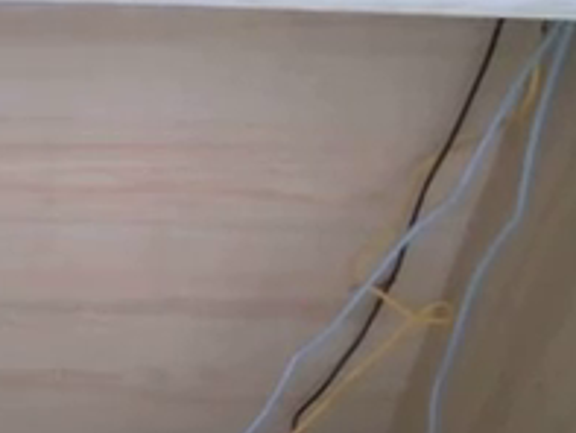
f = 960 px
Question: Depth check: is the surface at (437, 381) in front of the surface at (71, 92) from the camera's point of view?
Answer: nope

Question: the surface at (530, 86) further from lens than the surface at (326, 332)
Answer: nope

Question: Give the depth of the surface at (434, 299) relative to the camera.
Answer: around 39.9 in

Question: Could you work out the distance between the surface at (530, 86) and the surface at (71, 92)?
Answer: around 14.7 in

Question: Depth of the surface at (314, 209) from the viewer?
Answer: around 36.1 in

